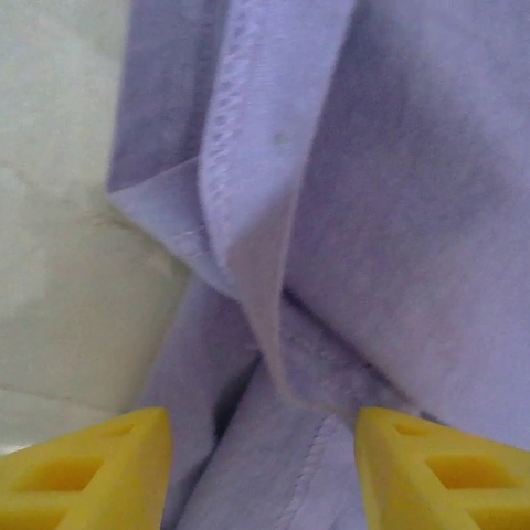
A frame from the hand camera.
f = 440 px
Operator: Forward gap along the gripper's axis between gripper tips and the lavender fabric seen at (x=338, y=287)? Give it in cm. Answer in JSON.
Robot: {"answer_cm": 2.5}
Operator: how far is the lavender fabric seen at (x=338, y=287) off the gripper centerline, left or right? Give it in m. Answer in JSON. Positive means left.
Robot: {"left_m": -0.018}
